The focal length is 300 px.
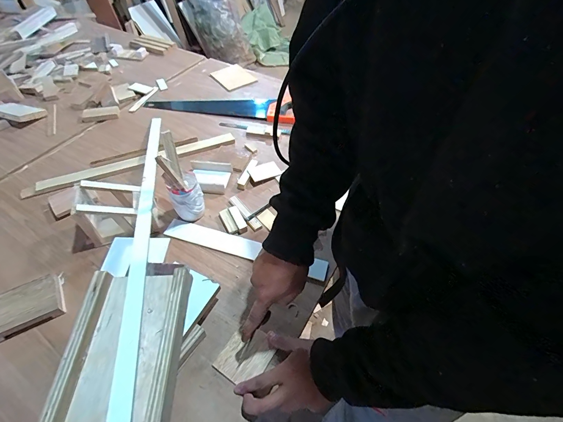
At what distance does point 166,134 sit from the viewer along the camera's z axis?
1.820 ft

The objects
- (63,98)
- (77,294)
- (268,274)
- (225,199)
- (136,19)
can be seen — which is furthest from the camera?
(136,19)

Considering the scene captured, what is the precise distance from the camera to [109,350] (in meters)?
0.39

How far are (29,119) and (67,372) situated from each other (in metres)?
0.82

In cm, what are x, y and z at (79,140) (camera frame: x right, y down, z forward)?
(-55.5, -19.5, 82.7)

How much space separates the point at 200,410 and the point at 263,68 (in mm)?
2731

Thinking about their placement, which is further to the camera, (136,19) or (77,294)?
(136,19)

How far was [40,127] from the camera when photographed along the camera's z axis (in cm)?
86.9

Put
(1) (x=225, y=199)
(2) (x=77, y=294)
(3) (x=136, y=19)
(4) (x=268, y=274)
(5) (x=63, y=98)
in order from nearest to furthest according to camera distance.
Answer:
(4) (x=268, y=274) → (2) (x=77, y=294) → (1) (x=225, y=199) → (5) (x=63, y=98) → (3) (x=136, y=19)

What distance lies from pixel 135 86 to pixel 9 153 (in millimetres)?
395

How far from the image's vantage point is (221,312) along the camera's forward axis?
1.743ft

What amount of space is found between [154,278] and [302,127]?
312mm

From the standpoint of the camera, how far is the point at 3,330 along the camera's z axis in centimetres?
48.8

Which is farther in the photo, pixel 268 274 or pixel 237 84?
pixel 237 84

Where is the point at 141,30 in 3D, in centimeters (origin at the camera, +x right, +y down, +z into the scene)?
(-108.3, -139.6, 232.2)

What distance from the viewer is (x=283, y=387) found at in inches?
16.71

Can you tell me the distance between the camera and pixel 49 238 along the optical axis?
2.011ft

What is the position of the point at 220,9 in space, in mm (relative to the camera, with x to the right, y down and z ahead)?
(-493, -1637, 2443)

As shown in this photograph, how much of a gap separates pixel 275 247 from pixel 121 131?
0.69 m

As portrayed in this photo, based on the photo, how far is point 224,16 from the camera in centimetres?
246.9

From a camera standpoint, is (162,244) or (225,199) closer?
(162,244)

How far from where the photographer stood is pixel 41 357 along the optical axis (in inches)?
18.79

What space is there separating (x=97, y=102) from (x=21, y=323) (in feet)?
2.22
